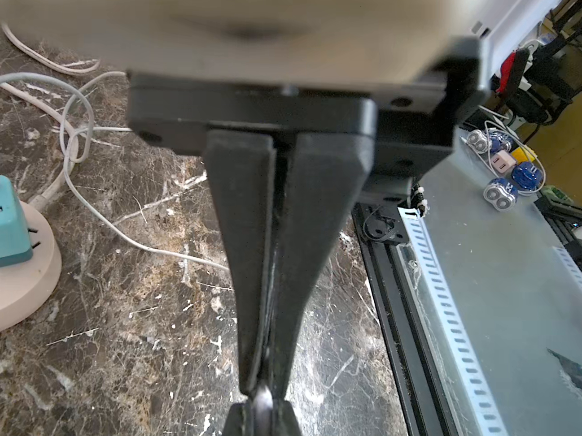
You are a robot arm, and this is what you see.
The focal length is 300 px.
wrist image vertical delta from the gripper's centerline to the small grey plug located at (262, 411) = Up by 0.003 meters
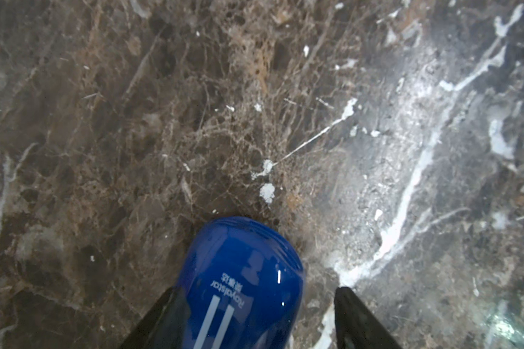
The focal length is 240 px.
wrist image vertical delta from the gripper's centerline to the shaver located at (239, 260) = Up by 0.009 meters
